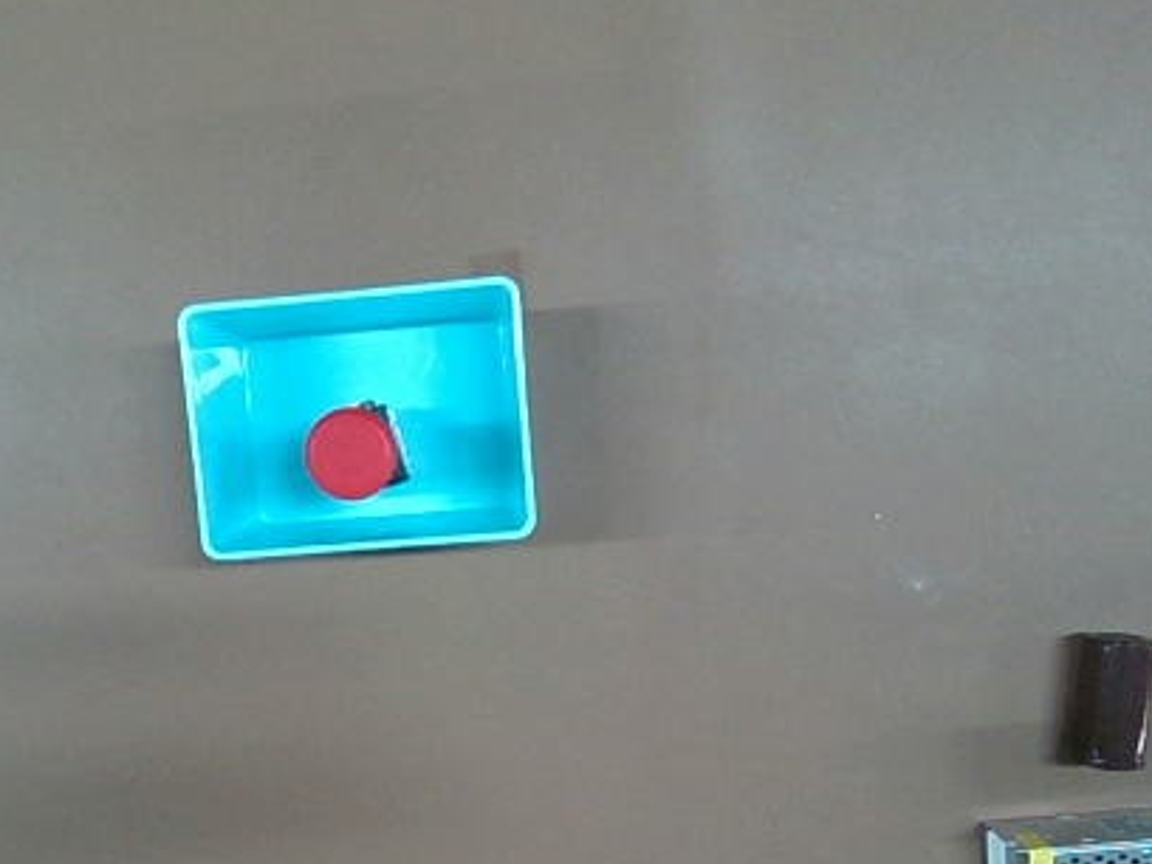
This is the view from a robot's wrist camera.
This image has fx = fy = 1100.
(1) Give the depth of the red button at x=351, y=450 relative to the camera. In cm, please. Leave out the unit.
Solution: 45.0
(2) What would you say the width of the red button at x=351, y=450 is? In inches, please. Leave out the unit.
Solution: 1.5
